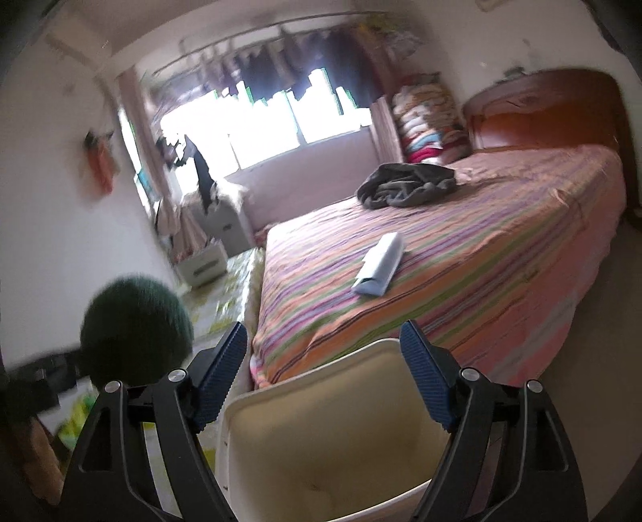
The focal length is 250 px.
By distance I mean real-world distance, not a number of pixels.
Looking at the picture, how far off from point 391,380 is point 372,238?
0.397 metres

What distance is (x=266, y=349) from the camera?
14.04 inches

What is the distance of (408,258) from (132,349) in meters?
0.409

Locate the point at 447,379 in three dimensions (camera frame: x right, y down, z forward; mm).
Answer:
(43, 40, 71)

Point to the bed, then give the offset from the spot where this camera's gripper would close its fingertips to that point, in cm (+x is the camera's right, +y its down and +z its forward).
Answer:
(482, 261), offset (26.1, -3.9, 21.6)

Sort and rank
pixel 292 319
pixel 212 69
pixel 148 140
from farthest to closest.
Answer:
pixel 212 69 → pixel 148 140 → pixel 292 319

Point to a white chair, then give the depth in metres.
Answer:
(321, 442), 0.226 metres

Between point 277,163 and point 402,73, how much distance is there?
2007 mm

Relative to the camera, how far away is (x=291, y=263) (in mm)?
671

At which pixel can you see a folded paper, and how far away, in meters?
(379,263), 0.365 meters

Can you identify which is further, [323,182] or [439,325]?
[323,182]

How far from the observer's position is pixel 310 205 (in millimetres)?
2791

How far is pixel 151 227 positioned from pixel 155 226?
6.3cm

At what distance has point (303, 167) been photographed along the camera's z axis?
2678 mm

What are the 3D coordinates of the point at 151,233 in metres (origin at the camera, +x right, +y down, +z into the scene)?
(-1.227, -0.208, 1.453)

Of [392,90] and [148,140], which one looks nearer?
[148,140]

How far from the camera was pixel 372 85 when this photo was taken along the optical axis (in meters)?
1.992

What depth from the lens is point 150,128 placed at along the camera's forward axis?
1415mm

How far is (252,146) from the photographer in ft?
8.269

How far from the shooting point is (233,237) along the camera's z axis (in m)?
2.166
